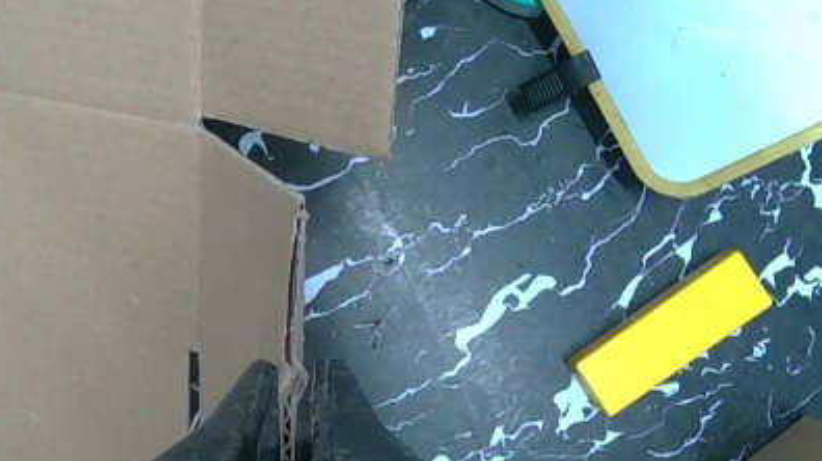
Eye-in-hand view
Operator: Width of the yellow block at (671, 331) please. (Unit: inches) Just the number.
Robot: 1.2
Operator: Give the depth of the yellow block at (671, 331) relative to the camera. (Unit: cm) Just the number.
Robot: 35.2
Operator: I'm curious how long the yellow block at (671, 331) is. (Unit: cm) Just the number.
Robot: 9.0
